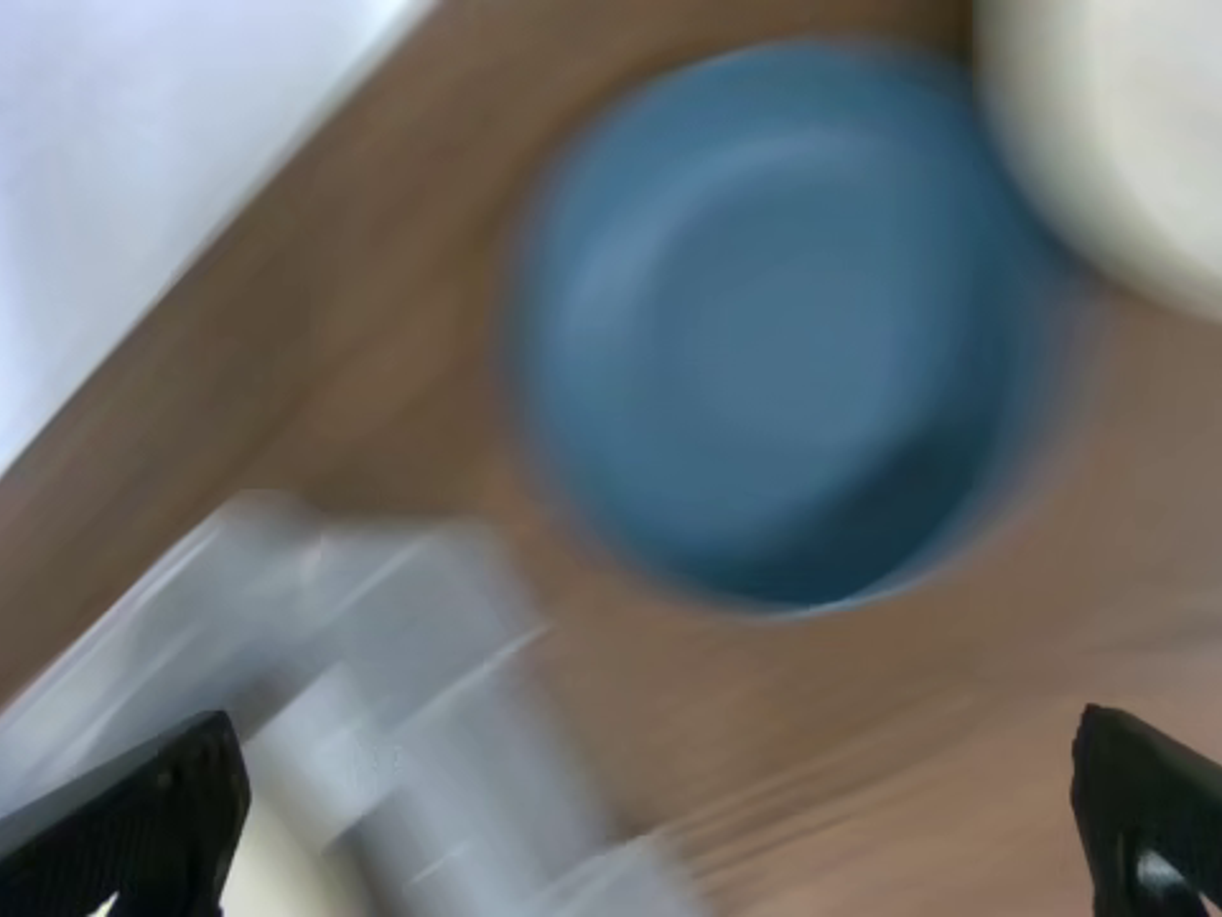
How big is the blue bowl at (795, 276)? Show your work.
Physical size ≈ 22.9 cm
Edge pixels: (647, 89), (923, 573)
Apparent size = √((923 − 647)² + (573 − 89)²) = 557 px
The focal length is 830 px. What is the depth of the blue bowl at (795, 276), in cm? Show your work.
Depth = focal length × physical size ÷ apparent size = 830 × 22.9 ÷ 557 = 34.1 cm
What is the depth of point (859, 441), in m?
0.334
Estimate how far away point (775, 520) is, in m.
0.346
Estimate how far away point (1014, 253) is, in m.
0.308
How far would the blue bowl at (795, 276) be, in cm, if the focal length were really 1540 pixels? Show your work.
Depth = focal length × physical size ÷ apparent size = 1540 × 22.9 ÷ 557 = 63.3 cm
